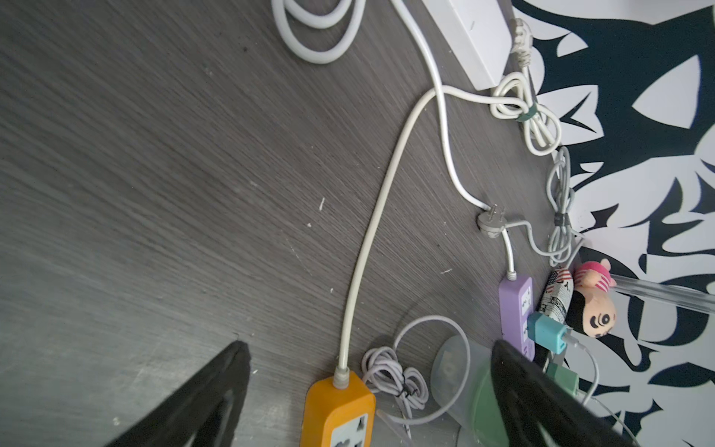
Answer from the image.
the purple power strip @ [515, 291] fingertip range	36.6 cm
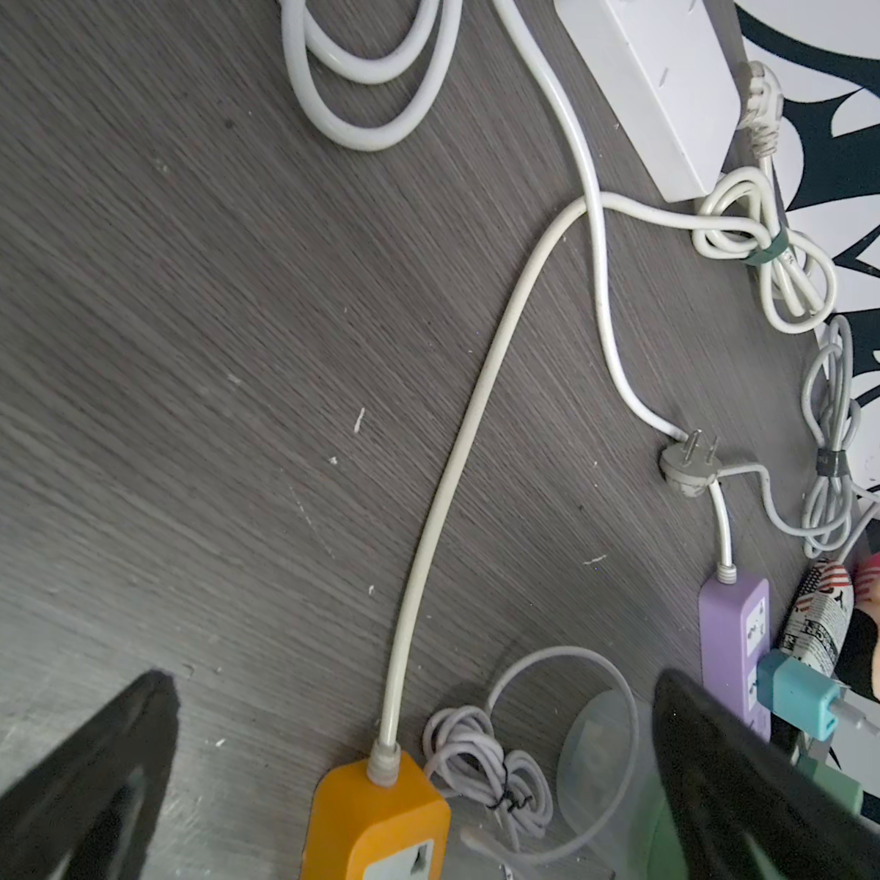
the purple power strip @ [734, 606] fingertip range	37.2 cm
